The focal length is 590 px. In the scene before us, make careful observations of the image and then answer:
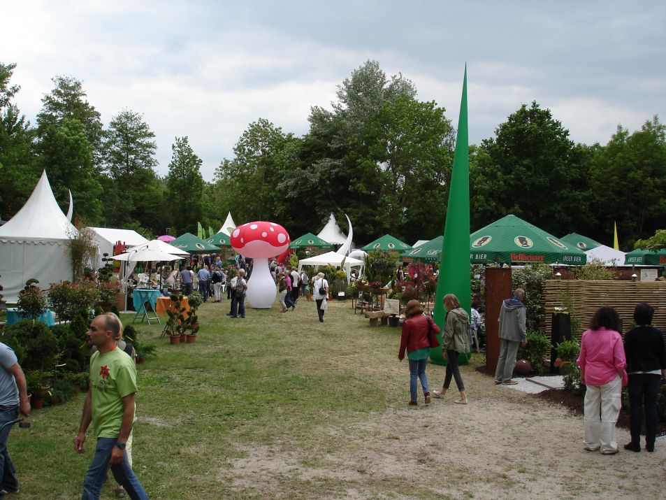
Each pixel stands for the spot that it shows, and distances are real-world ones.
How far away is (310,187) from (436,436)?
39.5m

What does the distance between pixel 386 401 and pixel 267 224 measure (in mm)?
13965

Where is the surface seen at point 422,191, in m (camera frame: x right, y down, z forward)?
(6.71, -4.41, 44.00)

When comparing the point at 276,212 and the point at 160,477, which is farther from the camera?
the point at 276,212

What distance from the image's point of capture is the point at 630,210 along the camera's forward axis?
39.6 meters

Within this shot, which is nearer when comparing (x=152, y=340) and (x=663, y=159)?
(x=152, y=340)

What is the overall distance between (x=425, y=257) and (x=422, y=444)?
1517 centimetres

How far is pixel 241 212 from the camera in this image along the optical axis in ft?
186

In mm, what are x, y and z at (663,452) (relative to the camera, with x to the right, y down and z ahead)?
(3491, 2133, 6191)

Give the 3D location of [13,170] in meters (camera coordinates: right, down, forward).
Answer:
(-16.29, -4.03, 29.91)

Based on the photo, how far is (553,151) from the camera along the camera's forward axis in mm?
38312

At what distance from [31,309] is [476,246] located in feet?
32.9

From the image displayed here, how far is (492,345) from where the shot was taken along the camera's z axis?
10.6 meters

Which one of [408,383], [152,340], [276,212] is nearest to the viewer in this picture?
[408,383]

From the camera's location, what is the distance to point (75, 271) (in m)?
20.0

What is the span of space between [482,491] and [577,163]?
38181mm

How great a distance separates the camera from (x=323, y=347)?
13516 mm

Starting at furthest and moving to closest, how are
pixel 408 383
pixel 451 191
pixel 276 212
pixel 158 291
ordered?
1. pixel 276 212
2. pixel 158 291
3. pixel 451 191
4. pixel 408 383

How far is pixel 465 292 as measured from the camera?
11.1 m

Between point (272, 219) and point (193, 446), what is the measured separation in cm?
4678

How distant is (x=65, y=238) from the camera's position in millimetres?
19750

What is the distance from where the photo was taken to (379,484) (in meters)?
5.28

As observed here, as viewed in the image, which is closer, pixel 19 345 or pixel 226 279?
pixel 19 345
